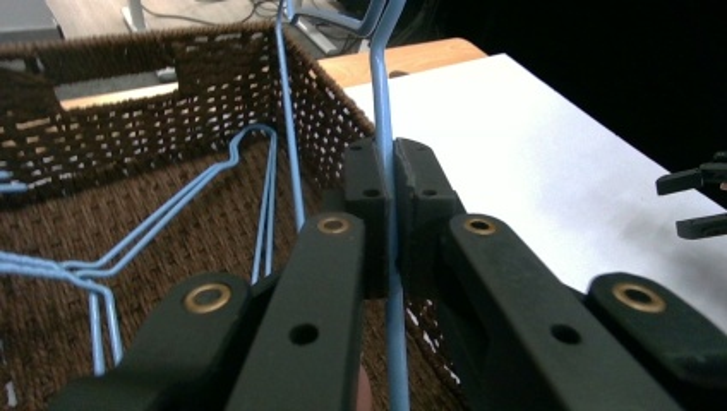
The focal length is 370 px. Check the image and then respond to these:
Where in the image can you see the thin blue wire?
(383, 129)

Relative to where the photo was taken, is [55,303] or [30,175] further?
[30,175]

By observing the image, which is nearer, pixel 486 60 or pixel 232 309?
pixel 232 309

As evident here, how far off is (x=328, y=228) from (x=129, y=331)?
23.4 centimetres

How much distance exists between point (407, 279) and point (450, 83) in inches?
21.62

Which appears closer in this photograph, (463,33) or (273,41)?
(273,41)

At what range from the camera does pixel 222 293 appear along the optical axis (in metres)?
0.065

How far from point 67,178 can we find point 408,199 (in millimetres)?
327

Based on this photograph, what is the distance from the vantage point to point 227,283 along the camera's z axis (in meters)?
0.067

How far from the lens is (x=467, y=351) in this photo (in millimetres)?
73

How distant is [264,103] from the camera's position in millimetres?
376

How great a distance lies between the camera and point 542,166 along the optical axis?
498mm

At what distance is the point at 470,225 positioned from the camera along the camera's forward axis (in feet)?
0.266

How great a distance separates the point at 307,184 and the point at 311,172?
0.045 feet

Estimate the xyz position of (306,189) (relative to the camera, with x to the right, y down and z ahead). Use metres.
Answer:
(-0.056, -0.016, 0.364)

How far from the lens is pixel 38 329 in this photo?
0.766 ft

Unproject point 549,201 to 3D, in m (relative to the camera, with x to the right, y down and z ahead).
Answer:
(0.228, -0.006, 0.456)

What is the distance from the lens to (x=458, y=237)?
0.077m
